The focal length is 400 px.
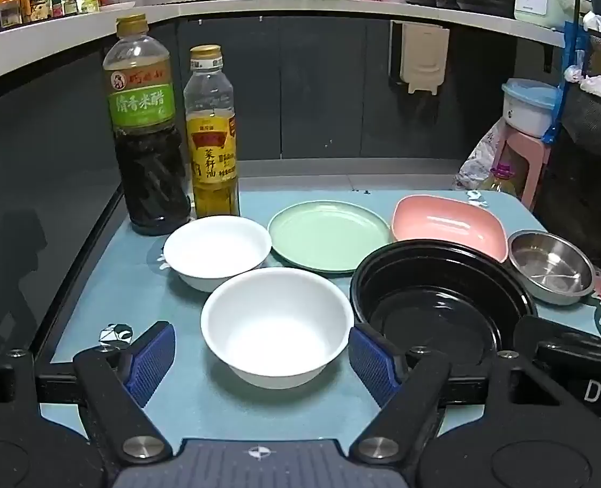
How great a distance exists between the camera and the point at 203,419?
0.260 m

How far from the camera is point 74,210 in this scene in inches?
21.42

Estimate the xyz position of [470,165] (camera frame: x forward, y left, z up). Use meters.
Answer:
(1.368, -0.630, 0.282)

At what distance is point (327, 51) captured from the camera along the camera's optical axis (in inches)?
53.69

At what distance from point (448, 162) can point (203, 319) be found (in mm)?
1620

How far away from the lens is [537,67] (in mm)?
1287

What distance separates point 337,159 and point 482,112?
67.7 cm

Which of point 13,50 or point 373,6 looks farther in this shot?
point 373,6

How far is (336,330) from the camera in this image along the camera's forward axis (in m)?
0.300

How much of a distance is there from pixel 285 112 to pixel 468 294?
4.197 feet

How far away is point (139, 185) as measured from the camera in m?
0.413

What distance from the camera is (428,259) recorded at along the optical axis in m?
0.366

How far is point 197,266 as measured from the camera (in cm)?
38.4

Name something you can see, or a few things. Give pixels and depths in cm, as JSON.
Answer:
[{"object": "blue mat", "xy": [238, 408], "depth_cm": 27.0}, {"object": "green plate", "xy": [328, 229], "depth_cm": 46.2}, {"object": "pink square dish", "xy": [448, 219], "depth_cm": 47.3}, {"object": "kitchen counter", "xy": [259, 9], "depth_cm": 124.7}, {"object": "steel dish", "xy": [550, 265], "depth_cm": 41.5}, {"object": "black bowl", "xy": [441, 300], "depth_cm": 36.4}]

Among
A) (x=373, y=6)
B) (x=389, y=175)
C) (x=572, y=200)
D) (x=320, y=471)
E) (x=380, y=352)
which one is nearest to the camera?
(x=320, y=471)

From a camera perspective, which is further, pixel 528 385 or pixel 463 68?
pixel 463 68

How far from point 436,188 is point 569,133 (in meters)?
0.800

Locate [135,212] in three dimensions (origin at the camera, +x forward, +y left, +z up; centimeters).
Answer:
(43.3, 18.9, 3.6)
